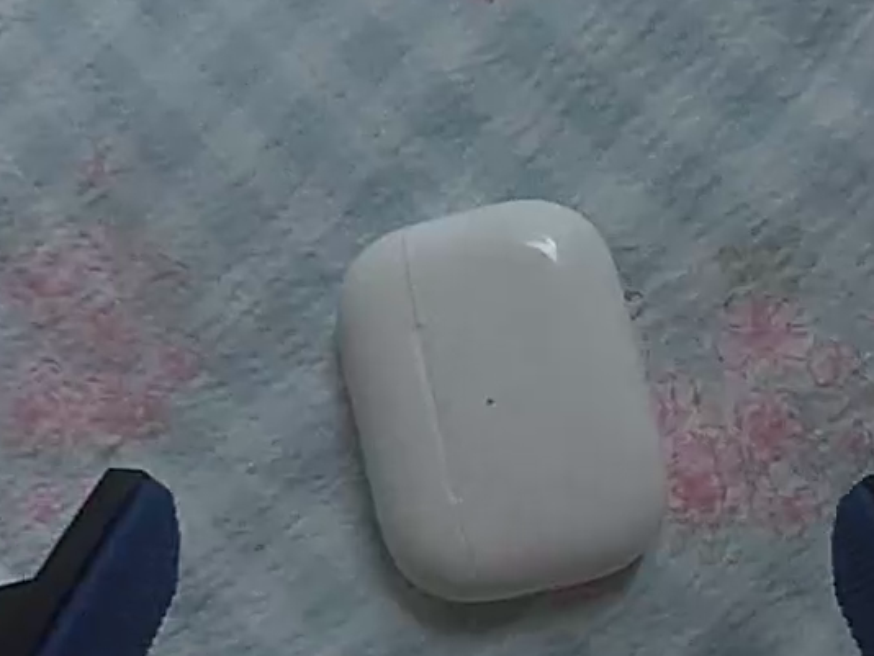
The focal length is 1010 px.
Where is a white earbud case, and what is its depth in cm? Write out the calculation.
Position in the image: (491, 398)
Edges: (458, 212), (544, 594)
Span in the image = √((544 − 458)² + (594 − 212)²) = 392 px
Actual span ≈ 5.8 cm
Depth = focal length × actual span / span in the image = 1010 × 5.8 / 392 = 14.9 cm
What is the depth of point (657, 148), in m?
0.161
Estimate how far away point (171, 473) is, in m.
0.160
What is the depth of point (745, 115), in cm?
16.0
